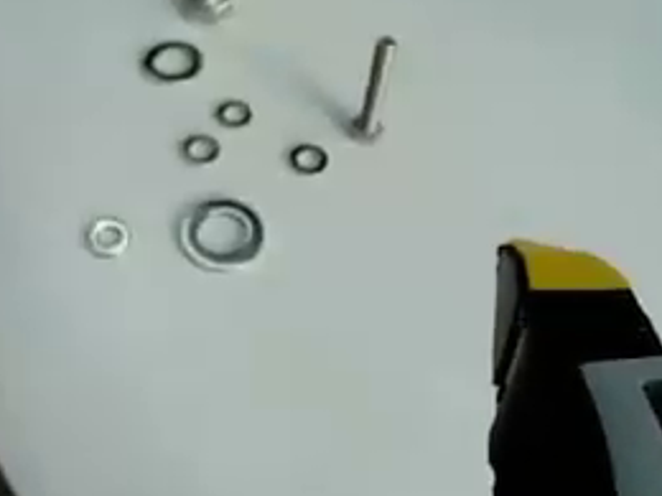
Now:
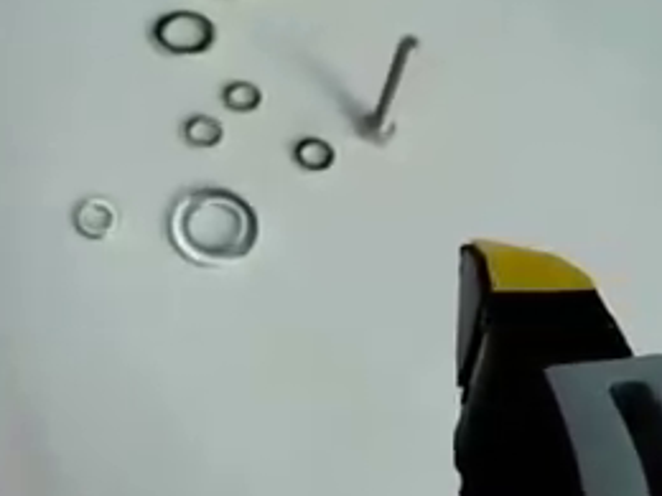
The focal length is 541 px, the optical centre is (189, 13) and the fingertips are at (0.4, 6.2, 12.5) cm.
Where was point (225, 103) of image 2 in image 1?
[218, 121]
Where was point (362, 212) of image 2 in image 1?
[362, 209]
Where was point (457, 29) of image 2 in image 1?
[432, 31]
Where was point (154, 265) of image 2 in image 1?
[166, 276]
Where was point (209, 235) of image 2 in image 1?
[218, 243]
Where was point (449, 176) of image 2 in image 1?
[440, 169]
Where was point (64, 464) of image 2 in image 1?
[97, 472]
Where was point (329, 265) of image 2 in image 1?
[335, 260]
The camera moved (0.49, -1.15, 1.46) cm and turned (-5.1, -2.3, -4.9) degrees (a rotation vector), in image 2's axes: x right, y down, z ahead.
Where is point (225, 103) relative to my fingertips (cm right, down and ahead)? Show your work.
Same point in image 1: (218, 121)
Lens distortion: small
Corrected for the turn = (218, 121) rotated by (5.1, 2.3, 4.9) degrees = (232, 75)
Parallax in y = 75 − 103 = -28 px
Pixels from centre = 75 − 13 = 62 px
Depth = (focal length × move down − pixels from centre × move ahead) ÷ parallax = (541 × (-1.15) − 62 × 1.46) ÷ (-28) = (-622.15 − 90.52) ÷ (-28) = -712.67 ÷ (-28) = 25.5 cm
Right of the camera = (x − centre x) × depth ÷ focal length = (225 − 189) × 25.5 ÷ 541 = 1.7 cm
Down from the camera = (y − centre y) × depth ÷ focal length = (103 − 13) × 25.5 ÷ 541 = 4.2 cm
Offset = (right, down, depth) − fingertips = (1.7, 4.2, 25.5) − (0.4, 6.2, 12.5) = (1.3, -2.0, 13.0) cm
Is that point where the fingertips would close? no
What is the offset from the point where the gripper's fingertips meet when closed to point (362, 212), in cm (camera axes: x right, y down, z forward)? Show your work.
Same point in image 1: (362, 209)
Lens distortion: noticeable, but triangulation still works here
Corrected for the turn = (362, 209) rotated by (5.1, 2.3, 4.9) degrees = (366, 173)
Parallax in y = 173 − 212 = -39 px
Pixels from centre = 173 − 13 = 160 px
Depth = (focal length × move down − pixels from centre × move ahead) ÷ parallax = (541 × (-1.15) − 160 × 1.46) ÷ (-39) = (-622.15 − 233.6) ÷ (-39) = -855.75 ÷ (-39) = 21.9 cm
Right of the camera ≈ 7.7 cm
Down from the camera ≈ 8.8 cm
Offset = (right, down, depth) − fingertips = (7.7, 8.8, 21.9) − (0.4, 6.2, 12.5) = (7.3, 2.6, 9.4) cm
Is that point where the fingertips would close? no
